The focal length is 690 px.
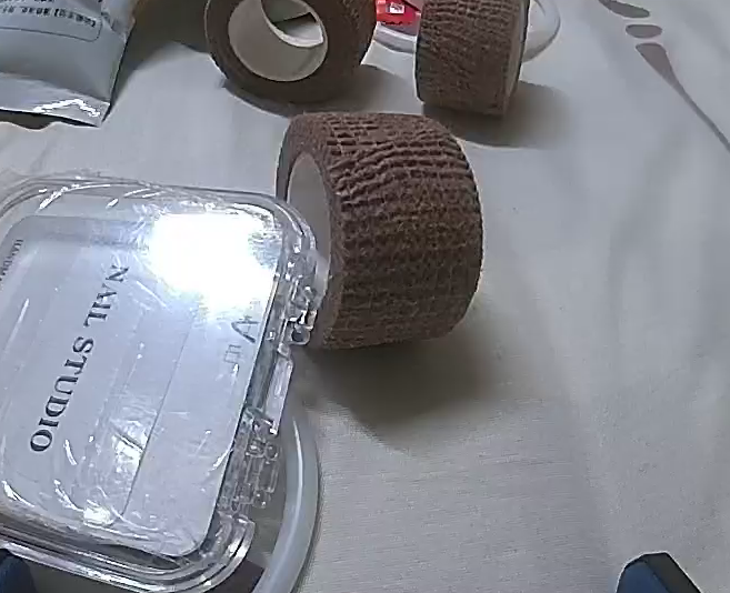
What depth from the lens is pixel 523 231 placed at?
15.3 centimetres

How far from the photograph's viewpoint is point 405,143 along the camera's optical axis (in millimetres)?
115

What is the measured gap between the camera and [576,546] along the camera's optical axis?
0.335 feet

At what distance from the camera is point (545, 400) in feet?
0.40

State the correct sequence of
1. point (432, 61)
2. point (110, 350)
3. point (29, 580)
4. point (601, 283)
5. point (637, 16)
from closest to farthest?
1. point (29, 580)
2. point (110, 350)
3. point (601, 283)
4. point (432, 61)
5. point (637, 16)

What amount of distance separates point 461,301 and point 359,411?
26mm

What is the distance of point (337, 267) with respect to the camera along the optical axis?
0.11 meters

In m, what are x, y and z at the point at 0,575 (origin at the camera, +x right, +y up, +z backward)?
(-0.053, -0.040, -0.084)

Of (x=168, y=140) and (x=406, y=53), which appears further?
(x=406, y=53)

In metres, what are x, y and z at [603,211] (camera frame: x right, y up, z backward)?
(0.057, 0.021, -0.158)

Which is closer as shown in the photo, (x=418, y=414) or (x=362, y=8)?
(x=418, y=414)

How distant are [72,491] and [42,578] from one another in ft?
0.05

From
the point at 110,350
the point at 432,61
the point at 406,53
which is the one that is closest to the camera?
the point at 110,350

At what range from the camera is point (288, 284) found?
123 millimetres

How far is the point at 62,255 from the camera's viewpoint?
0.13 m

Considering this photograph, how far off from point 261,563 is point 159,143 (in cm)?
11.7

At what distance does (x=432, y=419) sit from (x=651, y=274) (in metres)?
0.06

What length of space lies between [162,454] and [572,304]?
3.38 inches

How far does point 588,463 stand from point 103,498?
80 millimetres

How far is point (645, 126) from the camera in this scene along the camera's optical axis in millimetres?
186

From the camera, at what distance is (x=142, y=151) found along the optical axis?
0.561ft

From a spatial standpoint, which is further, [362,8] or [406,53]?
[406,53]

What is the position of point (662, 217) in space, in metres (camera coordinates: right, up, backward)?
(0.073, 0.021, -0.157)
